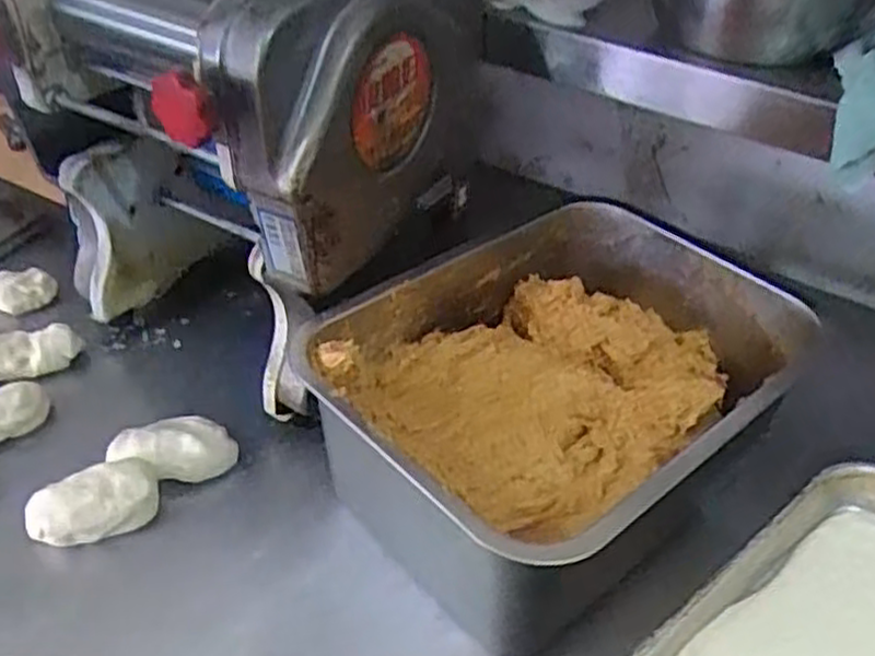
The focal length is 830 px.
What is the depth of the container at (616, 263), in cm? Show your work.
Edge pixels: (382, 517), (814, 313)
Actual span ≈ 37.0 cm
Span in pixels = √((814 − 382)² + (517 − 313)²) = 478 px
Depth = focal length × actual span ÷ span in pixels = 830 × 37.0 ÷ 478 = 64.2 cm
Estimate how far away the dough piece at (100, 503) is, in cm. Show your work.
Edge pixels: (25, 524), (159, 485)
Actual span ≈ 10.6 cm
Span in pixels = √((159 − 25)² + (524 − 485)²) = 140 px
Depth = focal length × actual span ÷ span in pixels = 830 × 10.6 ÷ 140 = 62.8 cm
